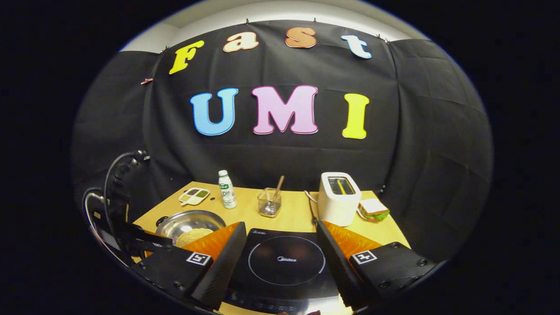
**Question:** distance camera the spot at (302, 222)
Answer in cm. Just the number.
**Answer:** 50.7

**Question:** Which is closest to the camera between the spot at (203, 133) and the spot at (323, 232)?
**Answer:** spot at (323, 232)

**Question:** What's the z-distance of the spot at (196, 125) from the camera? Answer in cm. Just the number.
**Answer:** 79.9

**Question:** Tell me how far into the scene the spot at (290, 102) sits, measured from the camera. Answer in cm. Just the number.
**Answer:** 78.7

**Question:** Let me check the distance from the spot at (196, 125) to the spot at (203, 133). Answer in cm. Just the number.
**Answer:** 8.1

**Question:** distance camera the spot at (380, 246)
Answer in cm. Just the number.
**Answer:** 6.0

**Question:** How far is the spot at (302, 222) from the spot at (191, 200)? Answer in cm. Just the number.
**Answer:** 57.4

